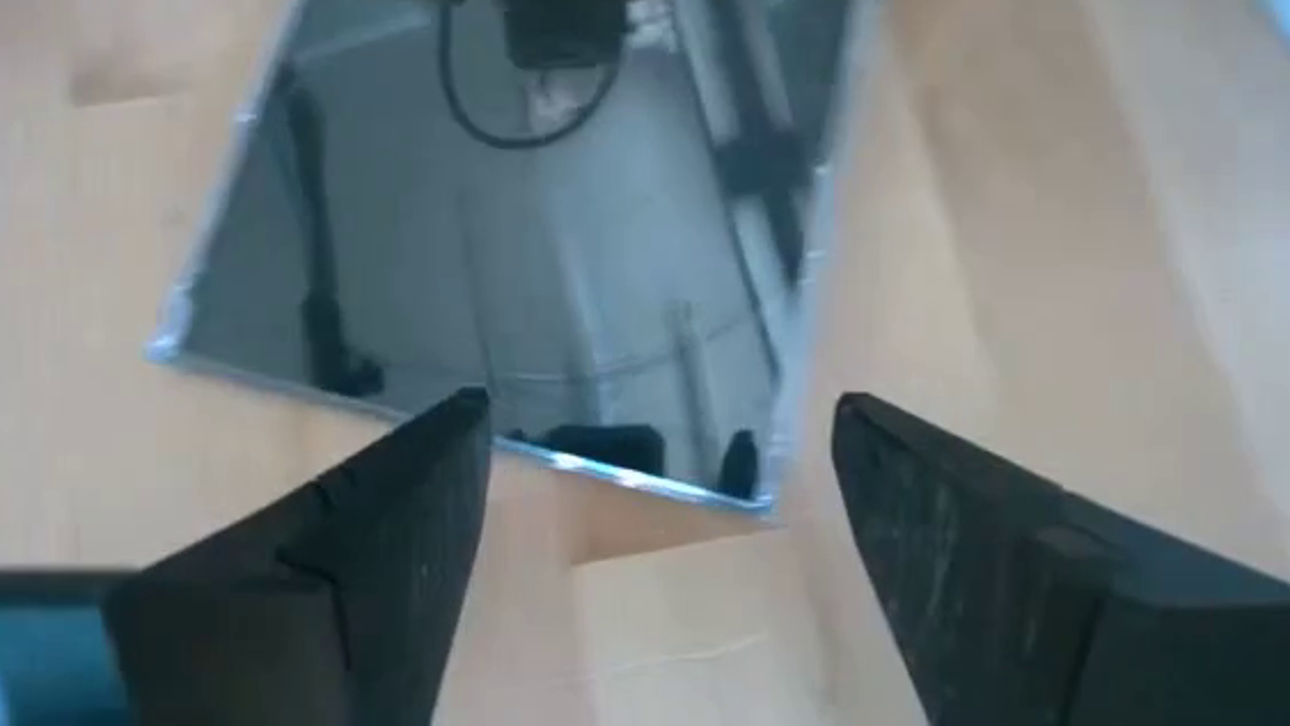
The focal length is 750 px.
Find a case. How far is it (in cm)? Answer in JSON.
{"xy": [553, 177], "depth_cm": 16.1}
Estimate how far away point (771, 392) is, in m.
0.151
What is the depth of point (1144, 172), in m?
0.164
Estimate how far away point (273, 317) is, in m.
0.153
